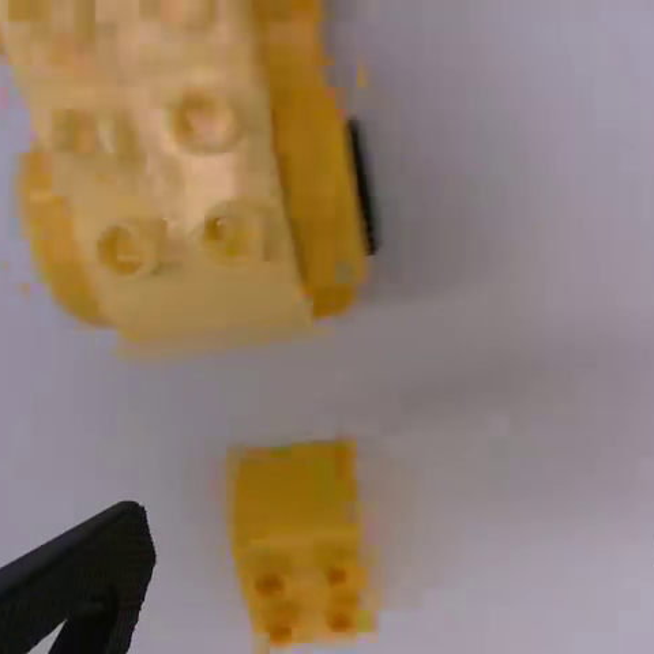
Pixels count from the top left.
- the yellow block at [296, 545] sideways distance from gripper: 24 millimetres to the left
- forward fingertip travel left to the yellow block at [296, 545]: 13 millimetres
